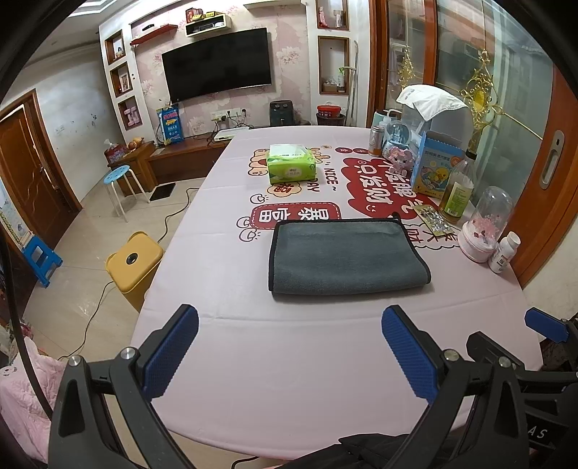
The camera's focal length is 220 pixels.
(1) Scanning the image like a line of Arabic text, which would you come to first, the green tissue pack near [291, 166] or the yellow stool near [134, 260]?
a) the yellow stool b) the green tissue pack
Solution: b) the green tissue pack
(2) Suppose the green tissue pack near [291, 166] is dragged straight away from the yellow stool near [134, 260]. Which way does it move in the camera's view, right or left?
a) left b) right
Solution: b) right
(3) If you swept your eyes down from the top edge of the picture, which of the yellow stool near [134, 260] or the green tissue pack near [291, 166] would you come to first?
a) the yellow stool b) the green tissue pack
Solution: b) the green tissue pack
